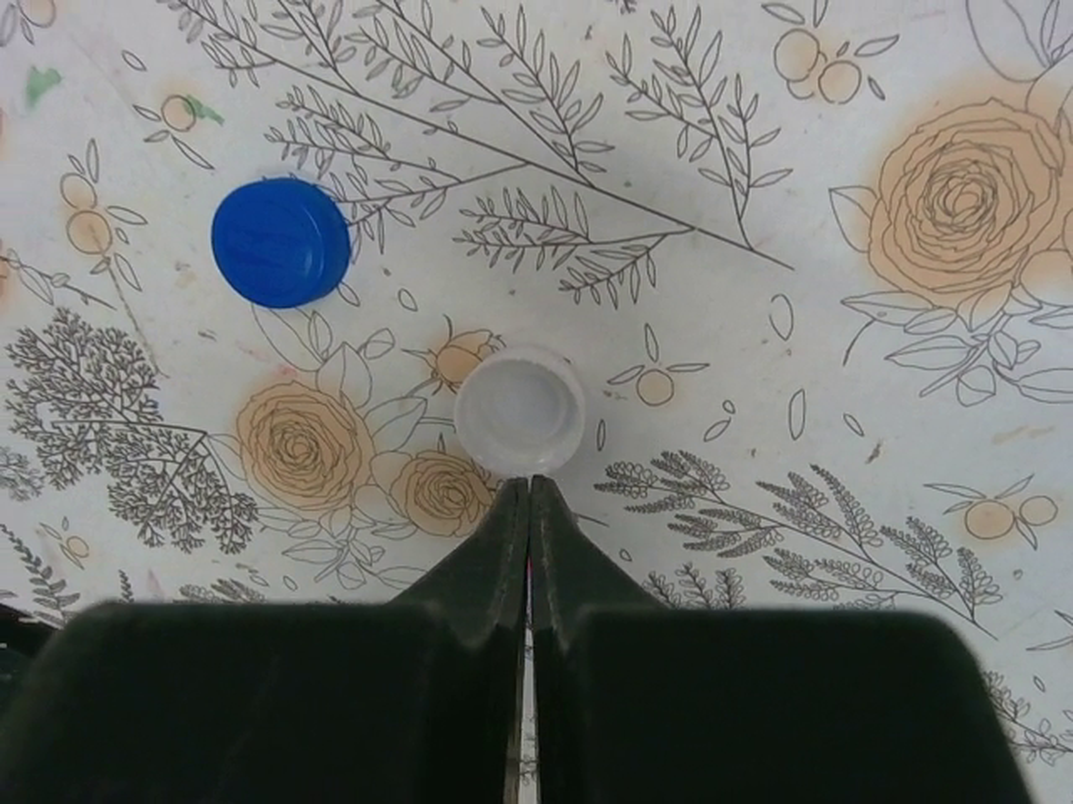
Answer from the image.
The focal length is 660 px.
**What's the actual width across the blue cap? Use cm.**
3.1 cm

**How far is the blue cap from me, looking through this camera? Use cm.**
15.0 cm

